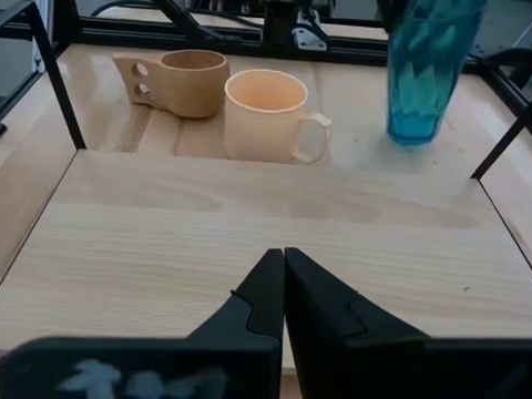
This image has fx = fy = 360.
Operator: Point to the teal tumbler, then give the depth in cm. Not visible? Then just say 'None'.
Robot: (420,67), 37.0 centimeters
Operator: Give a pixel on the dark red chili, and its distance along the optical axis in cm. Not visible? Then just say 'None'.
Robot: None
